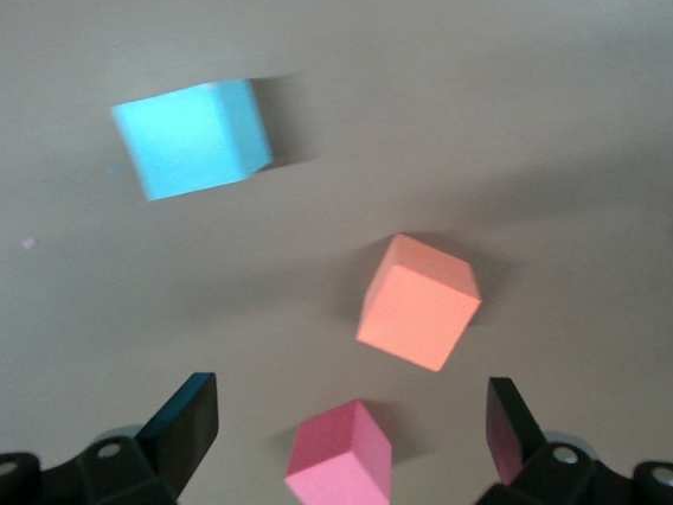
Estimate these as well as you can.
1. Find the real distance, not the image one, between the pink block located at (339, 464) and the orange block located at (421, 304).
About 0.149 m
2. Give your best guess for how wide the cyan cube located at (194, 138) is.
About 0.057 m
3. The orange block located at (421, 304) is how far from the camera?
About 0.294 m
